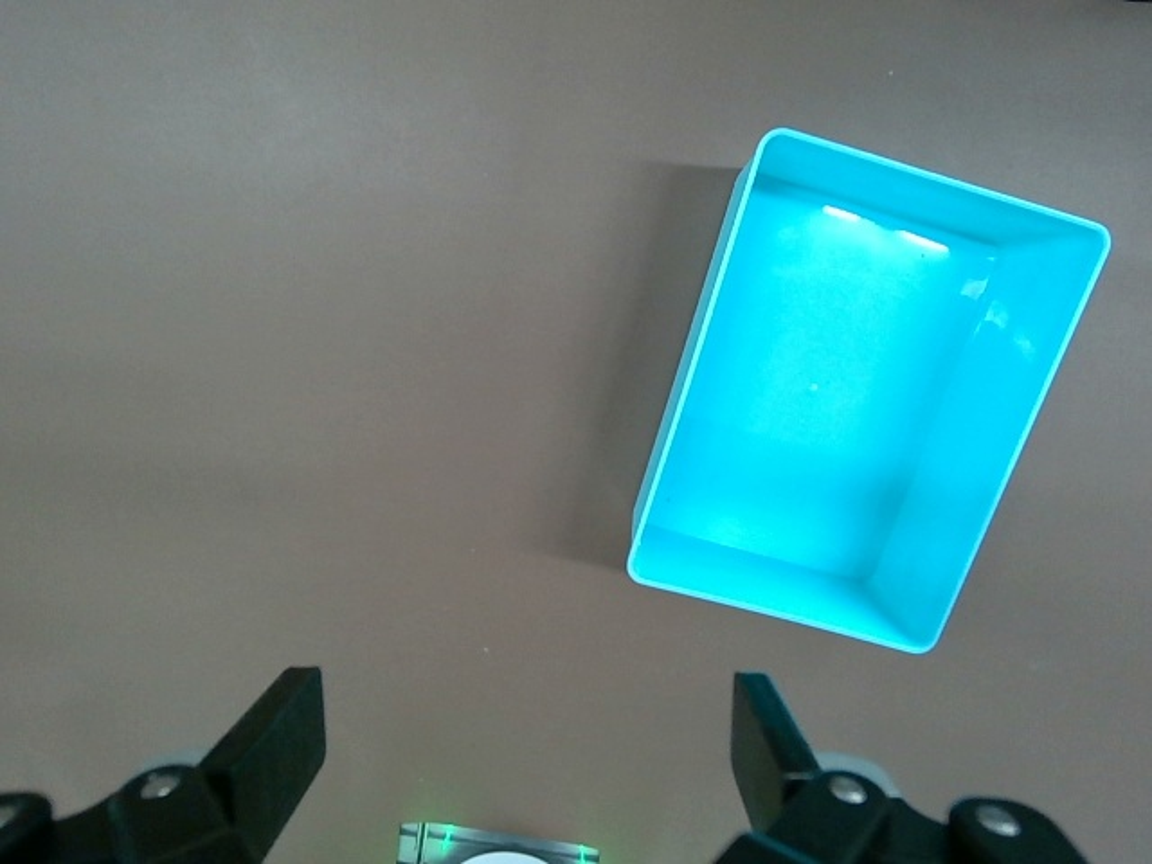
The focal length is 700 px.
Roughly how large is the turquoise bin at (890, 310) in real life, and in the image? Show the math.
True span ≈ 32.0 cm
Edges: (796, 621), (934, 176)
Span in pixels = √((934 − 796)² + (621 − 176)²) = 466 px
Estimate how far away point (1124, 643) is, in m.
0.622
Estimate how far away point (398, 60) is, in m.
0.518
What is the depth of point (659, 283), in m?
0.554
